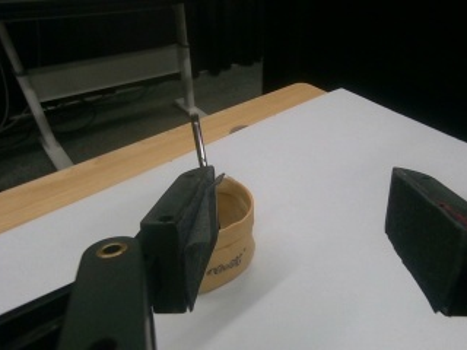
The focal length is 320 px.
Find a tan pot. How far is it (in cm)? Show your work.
Position in the image: (234, 251)
Edge pixels: (225, 283), (241, 185)
Apparent span = √((241 − 225)² + (283 − 185)²) = 99 px
Real span ≈ 8.9 cm
Depth = focal length × real span / apparent span = 320 × 8.9 / 99 = 28.8 cm
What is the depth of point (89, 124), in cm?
170.7
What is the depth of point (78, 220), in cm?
34.0
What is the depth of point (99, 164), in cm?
44.4
